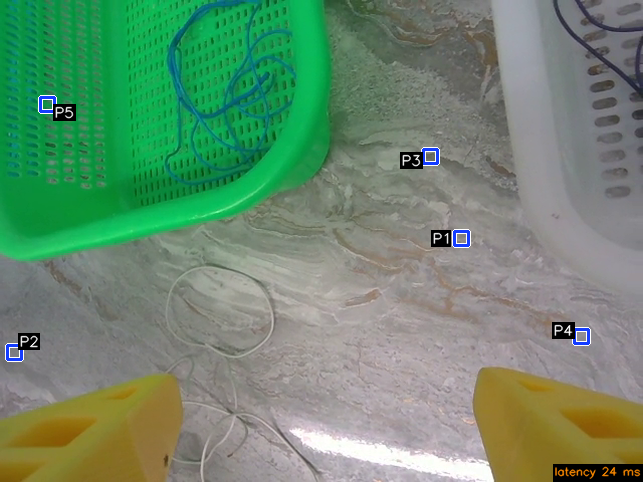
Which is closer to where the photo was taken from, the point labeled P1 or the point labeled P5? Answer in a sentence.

Of the two, the point labeled P1 and the point labeled P5, the one nearest the camera is the point labeled P1.

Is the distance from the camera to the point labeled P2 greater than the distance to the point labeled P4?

yep

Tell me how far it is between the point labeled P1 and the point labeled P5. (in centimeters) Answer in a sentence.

distance from the point labeled P1 to the point labeled P5 is roughly 32.1cm

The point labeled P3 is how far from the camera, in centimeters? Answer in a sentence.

The camera sees the point labeled P3 at a depth of 24.2cm.

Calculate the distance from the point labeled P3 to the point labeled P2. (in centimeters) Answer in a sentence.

The real-world distance between the point labeled P3 and the point labeled P2 is approximately 42.9cm.

